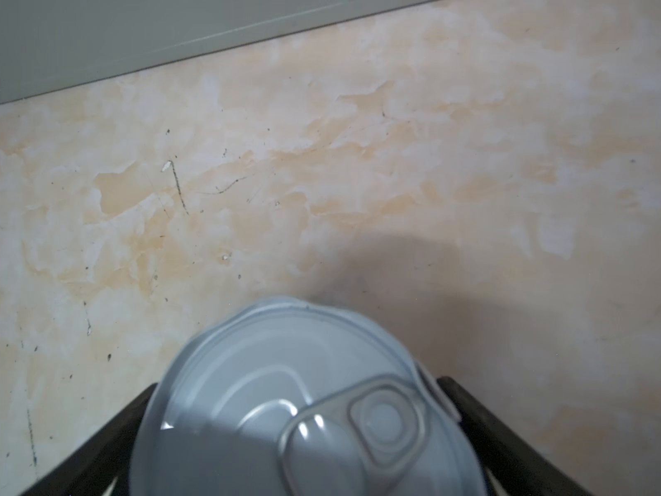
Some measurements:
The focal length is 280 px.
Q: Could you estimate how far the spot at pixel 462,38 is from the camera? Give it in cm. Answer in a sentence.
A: The image puts the spot at pixel 462,38 at a depth of 14.6 centimeters.
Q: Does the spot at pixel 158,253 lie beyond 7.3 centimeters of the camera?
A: Yep
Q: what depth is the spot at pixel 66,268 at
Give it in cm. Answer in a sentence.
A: From the viewpoint of this photo, the spot at pixel 66,268 is 14.2 centimeters away.
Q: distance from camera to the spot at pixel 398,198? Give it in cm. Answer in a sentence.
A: The camera's distance to the spot at pixel 398,198 comes out to 13.3 centimeters.
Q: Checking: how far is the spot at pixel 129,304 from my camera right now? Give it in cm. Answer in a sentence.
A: From where the picture was taken, the spot at pixel 129,304 is about 13.5 centimeters away.
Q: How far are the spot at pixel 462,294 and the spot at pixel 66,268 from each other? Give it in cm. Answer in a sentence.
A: The segment joining the spot at pixel 462,294 and the spot at pixel 66,268 has a length of 20.5 centimeters.
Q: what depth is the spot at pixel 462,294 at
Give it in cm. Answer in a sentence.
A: In camera coordinates, the spot at pixel 462,294 has a depth of 12.3 centimeters.
